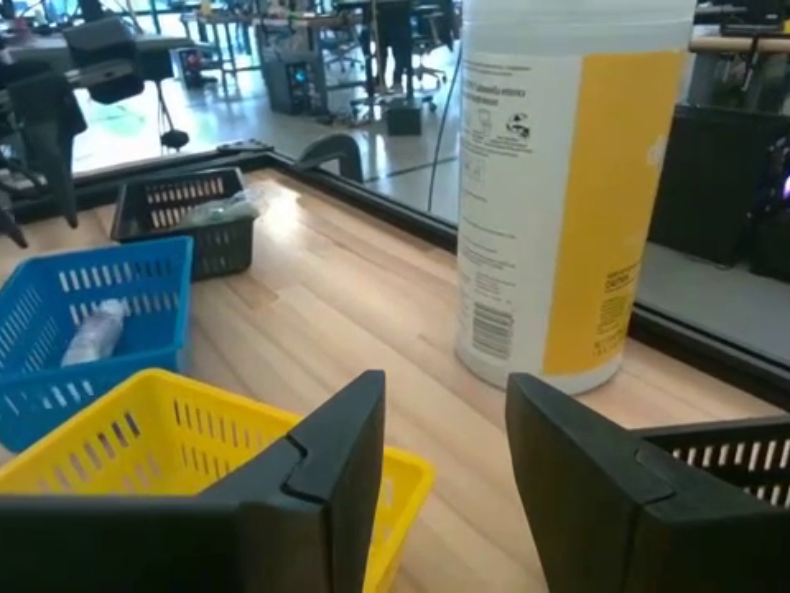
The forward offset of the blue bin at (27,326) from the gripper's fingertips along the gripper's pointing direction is 212 millimeters.
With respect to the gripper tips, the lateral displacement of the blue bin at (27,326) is 250 millimeters to the left.
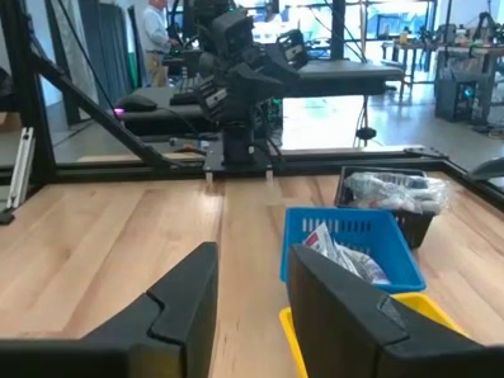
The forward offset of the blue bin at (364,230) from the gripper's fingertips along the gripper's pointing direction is 305 millimeters.
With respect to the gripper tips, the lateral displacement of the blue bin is 144 millimeters to the right.
